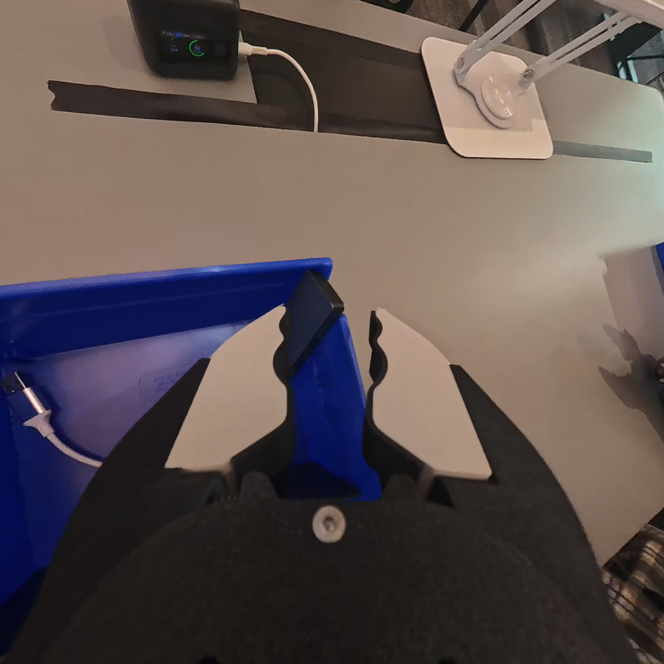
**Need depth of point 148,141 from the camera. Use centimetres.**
It's about 23.1 cm away.

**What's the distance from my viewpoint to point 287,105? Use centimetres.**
Roughly 28.2 cm from the viewpoint.

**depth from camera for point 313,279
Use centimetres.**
The camera is 15.6 cm from point 313,279.

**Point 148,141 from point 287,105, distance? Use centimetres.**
That's roughly 13.9 cm.

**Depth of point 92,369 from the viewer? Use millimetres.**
Its depth is about 195 mm.

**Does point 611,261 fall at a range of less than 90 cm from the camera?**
yes

